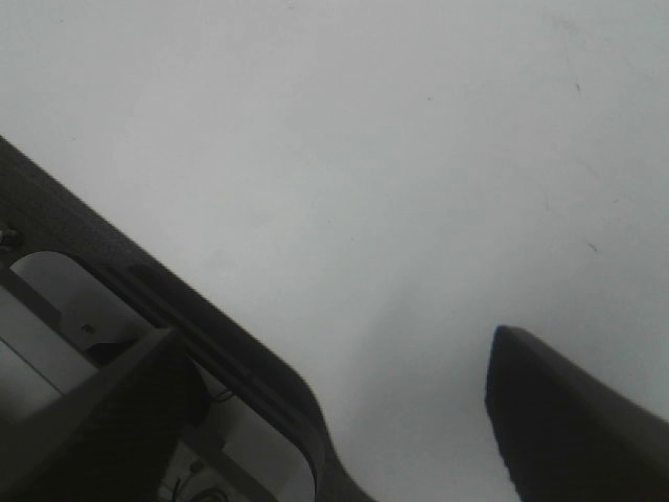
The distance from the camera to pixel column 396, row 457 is 10.3 in.
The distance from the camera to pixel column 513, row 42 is 11.0 in.
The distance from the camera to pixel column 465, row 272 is 10.5 in.
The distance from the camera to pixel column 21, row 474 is 2.5 in.
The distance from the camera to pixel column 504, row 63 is 10.9 in.
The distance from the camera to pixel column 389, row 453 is 10.3 in.
